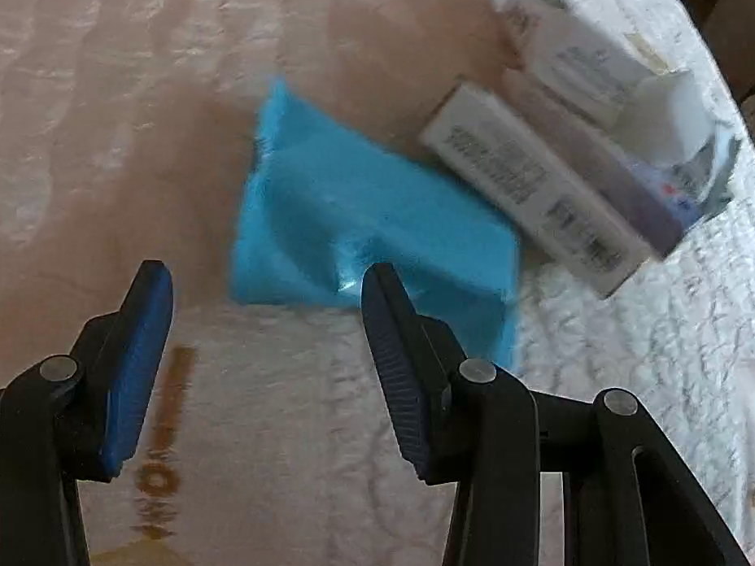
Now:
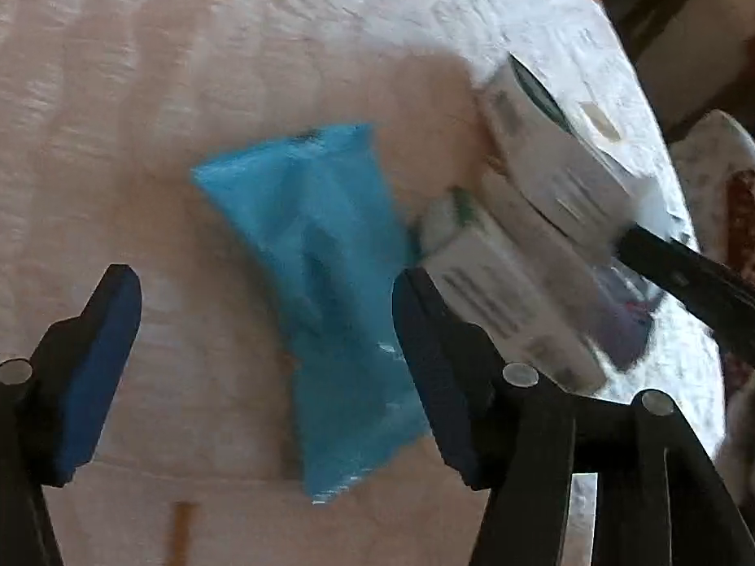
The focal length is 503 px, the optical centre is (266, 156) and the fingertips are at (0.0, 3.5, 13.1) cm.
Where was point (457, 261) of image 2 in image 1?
[459, 120]
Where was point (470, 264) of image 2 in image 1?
[473, 122]
